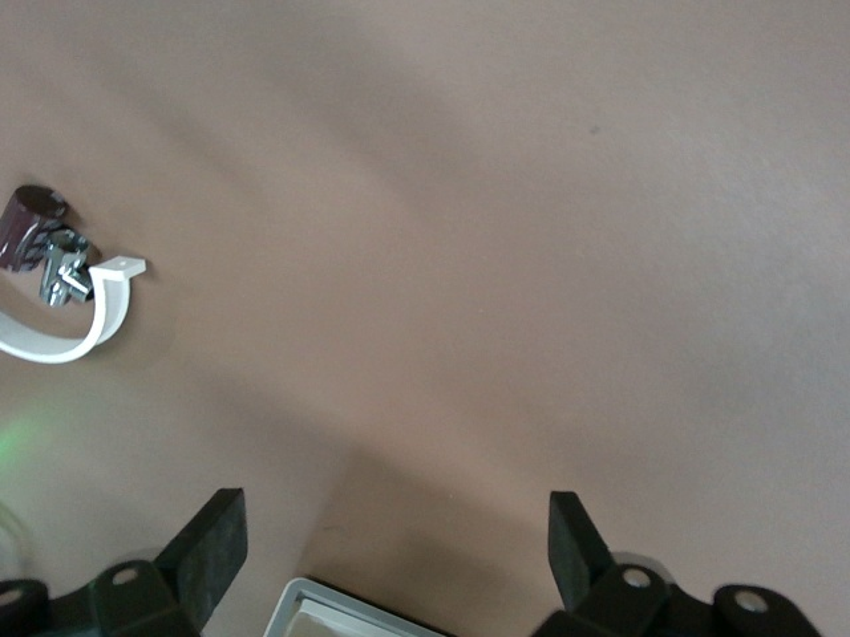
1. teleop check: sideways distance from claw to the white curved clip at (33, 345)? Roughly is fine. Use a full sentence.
Seen from the wrist camera, the white curved clip at (33, 345) is offset from the fingertips by 30 centimetres left.
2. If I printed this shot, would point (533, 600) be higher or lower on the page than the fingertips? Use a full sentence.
In the shot, point (533, 600) appears lower than the fingertips.
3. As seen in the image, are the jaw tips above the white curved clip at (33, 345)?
No.
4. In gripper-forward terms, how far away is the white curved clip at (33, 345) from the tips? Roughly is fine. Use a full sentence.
The axial distance from the jaws to the white curved clip at (33, 345) is 24 centimetres.
